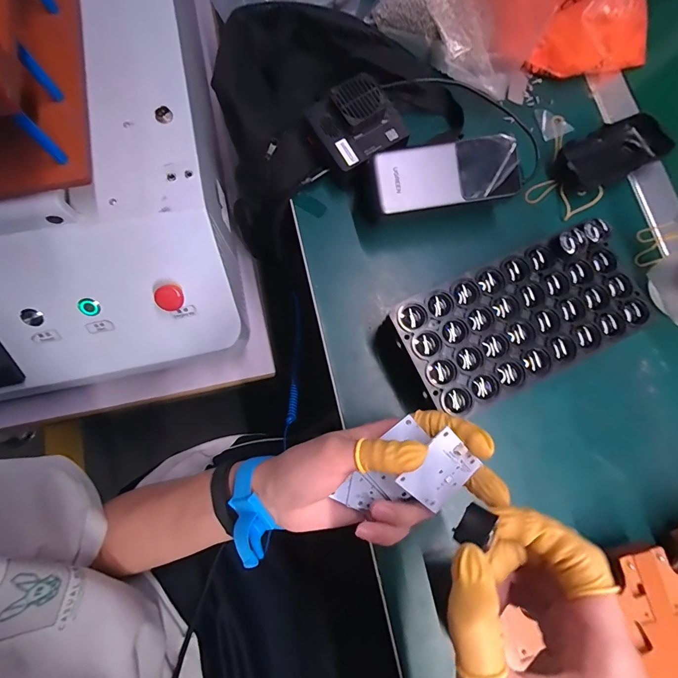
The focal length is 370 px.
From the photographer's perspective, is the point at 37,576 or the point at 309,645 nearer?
the point at 37,576

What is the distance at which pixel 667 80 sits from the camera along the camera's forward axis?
2.549 feet

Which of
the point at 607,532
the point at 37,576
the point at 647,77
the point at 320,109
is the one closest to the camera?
the point at 37,576

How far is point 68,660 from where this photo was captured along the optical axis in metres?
0.263

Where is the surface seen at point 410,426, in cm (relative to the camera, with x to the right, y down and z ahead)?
(4.6, 5.7, 24.0)

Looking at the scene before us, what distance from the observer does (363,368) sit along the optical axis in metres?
0.349

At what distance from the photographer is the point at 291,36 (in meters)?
0.354

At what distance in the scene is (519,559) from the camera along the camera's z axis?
0.617 feet

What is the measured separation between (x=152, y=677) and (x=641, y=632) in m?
0.399

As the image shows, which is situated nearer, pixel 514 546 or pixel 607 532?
pixel 514 546

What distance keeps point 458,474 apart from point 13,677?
29.9 centimetres

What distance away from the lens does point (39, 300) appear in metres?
0.389

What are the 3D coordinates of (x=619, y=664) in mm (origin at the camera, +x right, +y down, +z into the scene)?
(106, 124, 140)

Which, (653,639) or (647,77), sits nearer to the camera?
(653,639)

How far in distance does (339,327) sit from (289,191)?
0.141 meters

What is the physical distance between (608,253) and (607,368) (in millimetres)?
116

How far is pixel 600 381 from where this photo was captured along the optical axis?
1.155 feet

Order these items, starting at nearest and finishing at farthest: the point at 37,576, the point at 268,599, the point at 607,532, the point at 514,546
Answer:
the point at 514,546 → the point at 37,576 → the point at 607,532 → the point at 268,599

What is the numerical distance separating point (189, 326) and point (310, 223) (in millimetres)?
198

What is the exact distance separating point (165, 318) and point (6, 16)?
0.899 feet

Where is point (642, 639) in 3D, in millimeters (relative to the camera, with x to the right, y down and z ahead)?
(221, 219, 269)

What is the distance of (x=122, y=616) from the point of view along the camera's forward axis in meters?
0.304

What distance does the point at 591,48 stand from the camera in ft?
1.241
